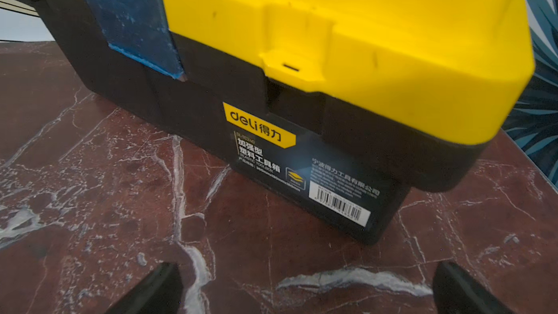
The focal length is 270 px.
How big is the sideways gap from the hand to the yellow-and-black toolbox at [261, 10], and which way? Best guess: 18 millimeters to the left.
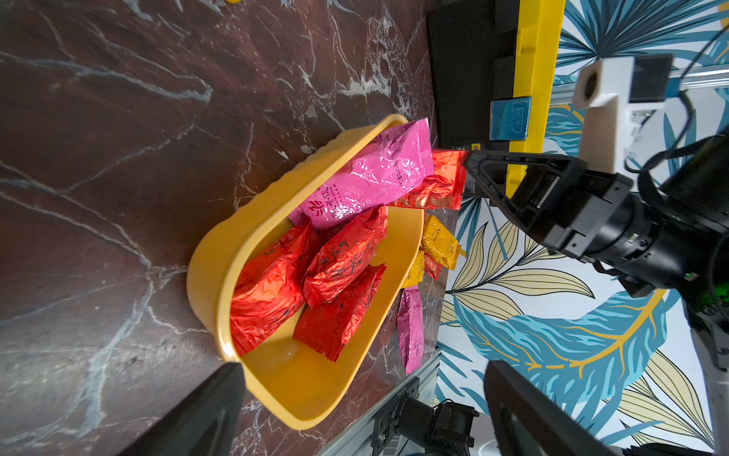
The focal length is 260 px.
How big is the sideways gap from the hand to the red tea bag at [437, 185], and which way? Best guess: 72 millimeters to the right.
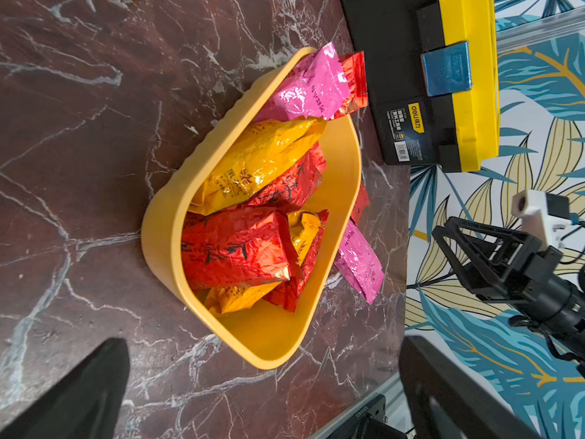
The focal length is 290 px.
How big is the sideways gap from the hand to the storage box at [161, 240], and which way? Best guess: 59 millimeters to the left.
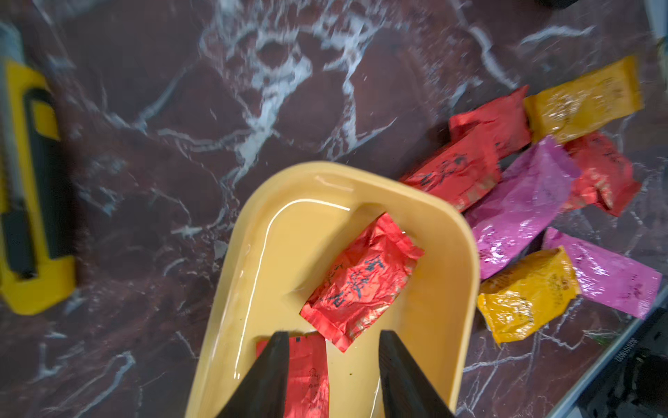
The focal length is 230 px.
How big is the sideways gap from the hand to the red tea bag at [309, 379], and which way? Best guess: 17 millimeters to the left.
